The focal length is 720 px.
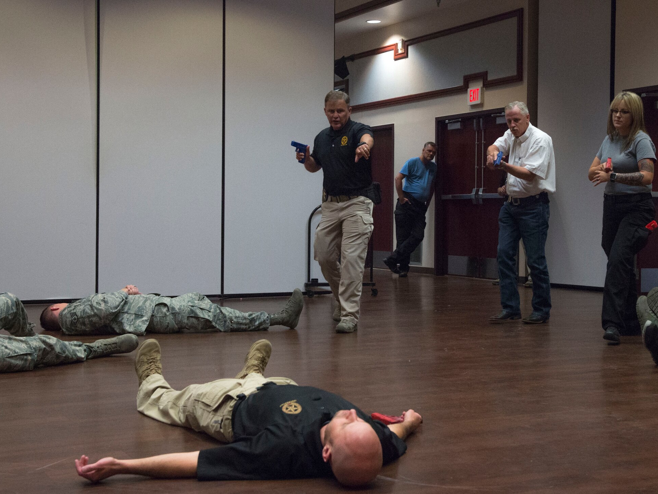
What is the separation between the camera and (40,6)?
585cm

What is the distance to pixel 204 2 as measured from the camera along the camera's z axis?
21.1 ft

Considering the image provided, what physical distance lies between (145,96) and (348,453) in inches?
200

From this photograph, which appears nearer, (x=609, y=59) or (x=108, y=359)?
(x=108, y=359)

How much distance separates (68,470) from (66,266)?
4.31 meters

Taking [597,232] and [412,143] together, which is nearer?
[597,232]

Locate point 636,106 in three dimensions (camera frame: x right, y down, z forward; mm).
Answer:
(1803, -821, 4215)

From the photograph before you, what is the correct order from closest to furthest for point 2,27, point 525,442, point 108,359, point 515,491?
1. point 515,491
2. point 525,442
3. point 108,359
4. point 2,27

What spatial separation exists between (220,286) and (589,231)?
3917mm

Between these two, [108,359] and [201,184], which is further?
[201,184]

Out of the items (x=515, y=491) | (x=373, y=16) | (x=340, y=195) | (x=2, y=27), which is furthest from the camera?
(x=373, y=16)

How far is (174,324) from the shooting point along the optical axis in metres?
4.48

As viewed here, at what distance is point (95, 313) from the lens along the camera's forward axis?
4177 mm

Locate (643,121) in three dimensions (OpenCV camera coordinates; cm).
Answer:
(184, -73, 421)

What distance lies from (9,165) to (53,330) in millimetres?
1938

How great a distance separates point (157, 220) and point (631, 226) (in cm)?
389

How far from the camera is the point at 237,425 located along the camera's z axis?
84.1 inches

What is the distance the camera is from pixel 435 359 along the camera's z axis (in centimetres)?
369

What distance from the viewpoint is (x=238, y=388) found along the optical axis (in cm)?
229

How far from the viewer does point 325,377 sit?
10.5 ft

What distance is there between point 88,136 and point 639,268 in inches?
208

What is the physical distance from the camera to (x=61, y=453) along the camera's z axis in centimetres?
213

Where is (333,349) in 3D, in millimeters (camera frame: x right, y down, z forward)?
(24, 563, 3949)
